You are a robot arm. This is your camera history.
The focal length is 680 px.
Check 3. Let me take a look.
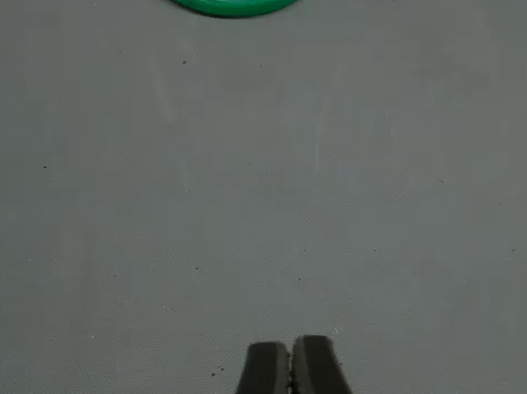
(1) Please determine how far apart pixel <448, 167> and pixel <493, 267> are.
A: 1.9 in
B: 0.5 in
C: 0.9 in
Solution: A
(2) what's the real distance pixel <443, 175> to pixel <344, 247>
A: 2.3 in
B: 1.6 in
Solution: A
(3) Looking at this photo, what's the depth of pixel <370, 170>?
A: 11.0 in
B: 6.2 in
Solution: A
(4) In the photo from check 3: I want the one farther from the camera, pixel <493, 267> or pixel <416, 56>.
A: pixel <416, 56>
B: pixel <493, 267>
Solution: A
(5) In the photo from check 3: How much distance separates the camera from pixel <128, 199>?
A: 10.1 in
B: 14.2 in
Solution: A
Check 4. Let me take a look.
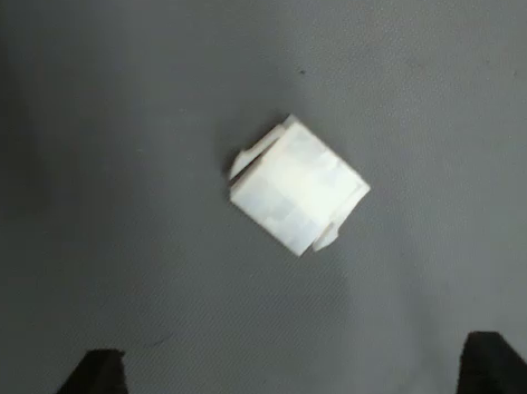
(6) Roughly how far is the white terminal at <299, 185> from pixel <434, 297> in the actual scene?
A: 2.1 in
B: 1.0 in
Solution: A
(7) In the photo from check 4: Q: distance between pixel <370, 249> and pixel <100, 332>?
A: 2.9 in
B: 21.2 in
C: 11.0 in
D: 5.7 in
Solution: A
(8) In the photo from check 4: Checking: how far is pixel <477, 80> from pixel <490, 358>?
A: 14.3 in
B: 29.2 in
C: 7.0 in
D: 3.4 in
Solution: D
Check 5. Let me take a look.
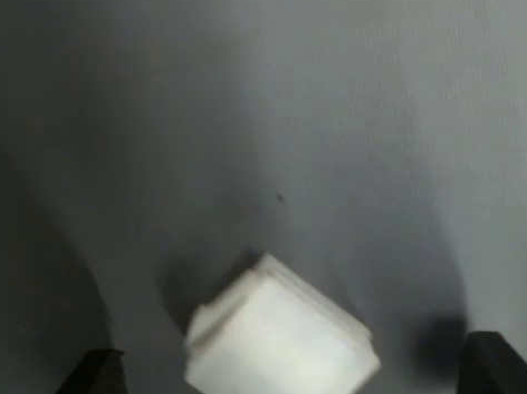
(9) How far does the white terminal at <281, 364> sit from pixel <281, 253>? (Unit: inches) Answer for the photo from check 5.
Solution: 0.8 in
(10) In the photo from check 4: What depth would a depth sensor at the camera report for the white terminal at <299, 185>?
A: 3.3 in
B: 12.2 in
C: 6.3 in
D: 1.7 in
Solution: C
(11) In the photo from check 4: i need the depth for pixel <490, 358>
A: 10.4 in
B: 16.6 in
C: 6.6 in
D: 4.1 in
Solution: D
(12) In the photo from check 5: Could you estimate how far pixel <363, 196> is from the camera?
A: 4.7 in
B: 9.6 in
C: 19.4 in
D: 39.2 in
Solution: A
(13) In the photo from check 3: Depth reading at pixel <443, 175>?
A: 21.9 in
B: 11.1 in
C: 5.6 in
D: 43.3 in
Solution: B
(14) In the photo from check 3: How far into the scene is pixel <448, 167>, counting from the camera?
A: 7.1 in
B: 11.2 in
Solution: B
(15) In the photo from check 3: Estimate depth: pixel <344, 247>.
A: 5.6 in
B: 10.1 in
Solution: B
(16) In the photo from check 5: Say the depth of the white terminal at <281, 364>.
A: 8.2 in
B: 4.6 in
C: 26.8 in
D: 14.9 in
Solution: B
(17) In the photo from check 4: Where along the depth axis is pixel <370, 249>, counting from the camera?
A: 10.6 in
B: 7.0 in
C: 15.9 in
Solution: B
